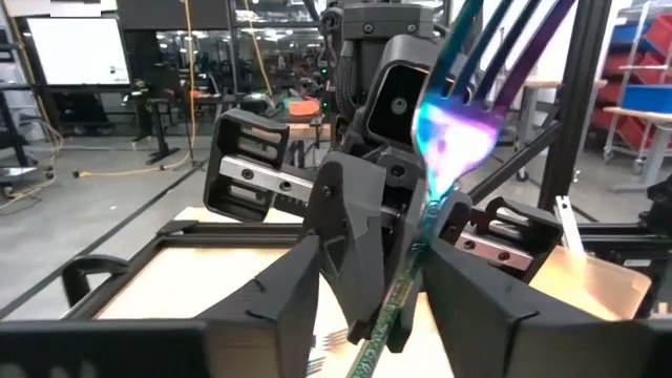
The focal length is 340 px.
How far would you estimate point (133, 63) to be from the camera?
3.42m

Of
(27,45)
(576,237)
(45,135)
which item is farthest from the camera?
(45,135)

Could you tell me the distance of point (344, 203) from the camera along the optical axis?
5.72 inches

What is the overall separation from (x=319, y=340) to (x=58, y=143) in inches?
185.41

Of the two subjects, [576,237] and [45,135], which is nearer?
[576,237]

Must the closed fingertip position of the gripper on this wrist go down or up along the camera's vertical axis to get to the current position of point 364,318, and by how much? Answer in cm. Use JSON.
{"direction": "down", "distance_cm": 2.3}

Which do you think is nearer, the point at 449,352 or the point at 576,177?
the point at 449,352

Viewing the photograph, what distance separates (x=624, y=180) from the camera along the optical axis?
11.109 feet

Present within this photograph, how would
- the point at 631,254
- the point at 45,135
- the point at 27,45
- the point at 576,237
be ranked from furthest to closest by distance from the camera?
the point at 45,135 → the point at 27,45 → the point at 631,254 → the point at 576,237

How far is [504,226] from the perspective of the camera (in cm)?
18.9

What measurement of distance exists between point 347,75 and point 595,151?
4.96 metres

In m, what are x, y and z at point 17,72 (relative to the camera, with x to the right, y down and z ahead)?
(-2.867, -1.061, 3.000)

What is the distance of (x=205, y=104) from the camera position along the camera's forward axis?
3578 millimetres

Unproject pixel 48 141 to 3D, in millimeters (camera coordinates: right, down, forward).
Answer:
(-3250, -570, 3760)

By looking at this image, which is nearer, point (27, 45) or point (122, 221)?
point (122, 221)

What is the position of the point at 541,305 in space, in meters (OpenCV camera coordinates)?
(0.037, 0.021, 0.062)

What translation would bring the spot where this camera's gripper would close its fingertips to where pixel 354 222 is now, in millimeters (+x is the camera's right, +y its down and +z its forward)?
(-4, -7, 27)

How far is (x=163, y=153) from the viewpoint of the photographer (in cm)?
393.6

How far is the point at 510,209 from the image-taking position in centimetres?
18.2

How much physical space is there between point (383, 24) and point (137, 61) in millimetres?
4042

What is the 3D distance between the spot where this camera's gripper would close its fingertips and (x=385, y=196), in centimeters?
7.4

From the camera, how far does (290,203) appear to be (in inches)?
7.33

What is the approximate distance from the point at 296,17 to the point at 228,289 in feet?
14.26

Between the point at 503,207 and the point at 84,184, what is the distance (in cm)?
403.6

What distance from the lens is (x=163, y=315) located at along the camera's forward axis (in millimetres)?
472

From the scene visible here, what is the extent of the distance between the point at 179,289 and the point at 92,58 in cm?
393.7

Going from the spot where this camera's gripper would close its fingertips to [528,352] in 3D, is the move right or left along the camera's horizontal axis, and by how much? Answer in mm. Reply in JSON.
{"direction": "right", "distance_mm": 21}
